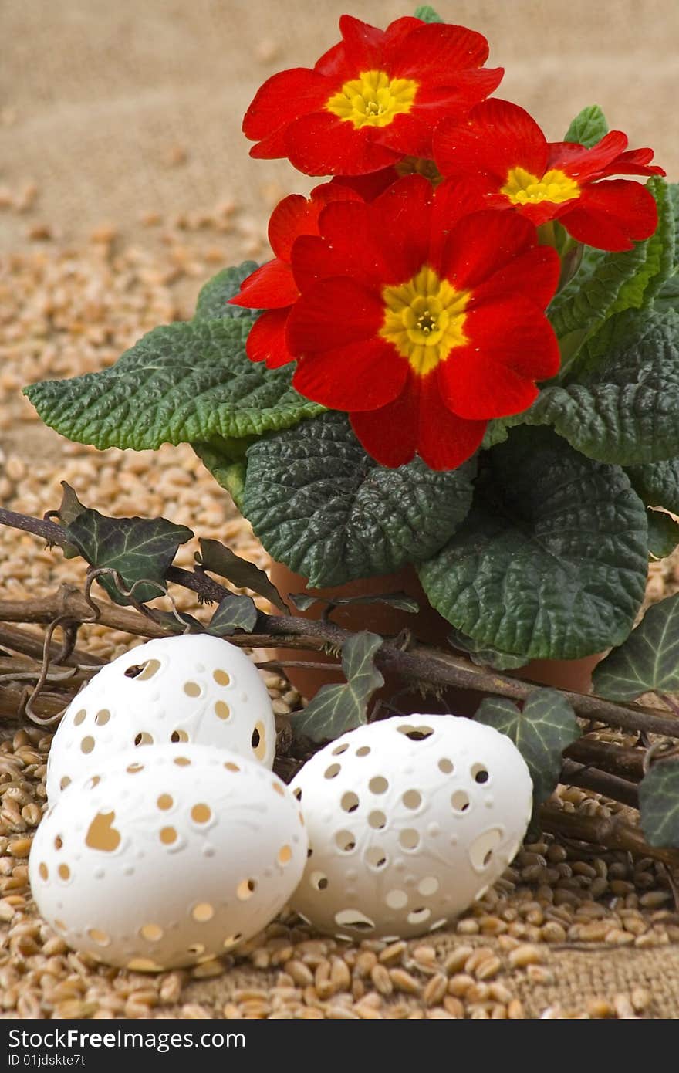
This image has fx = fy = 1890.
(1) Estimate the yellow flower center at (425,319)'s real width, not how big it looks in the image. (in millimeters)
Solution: 17 mm.
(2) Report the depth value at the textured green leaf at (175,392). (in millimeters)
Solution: 432 mm.
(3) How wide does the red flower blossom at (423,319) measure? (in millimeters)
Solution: 53 mm.
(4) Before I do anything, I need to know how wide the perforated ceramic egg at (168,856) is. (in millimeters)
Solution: 40 mm.
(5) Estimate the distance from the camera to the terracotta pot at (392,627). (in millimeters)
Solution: 430 mm.
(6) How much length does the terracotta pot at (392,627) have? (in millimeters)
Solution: 76 mm.
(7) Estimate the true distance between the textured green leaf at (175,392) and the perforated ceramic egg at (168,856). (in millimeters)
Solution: 127 mm.
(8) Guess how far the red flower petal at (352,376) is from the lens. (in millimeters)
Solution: 387 mm.
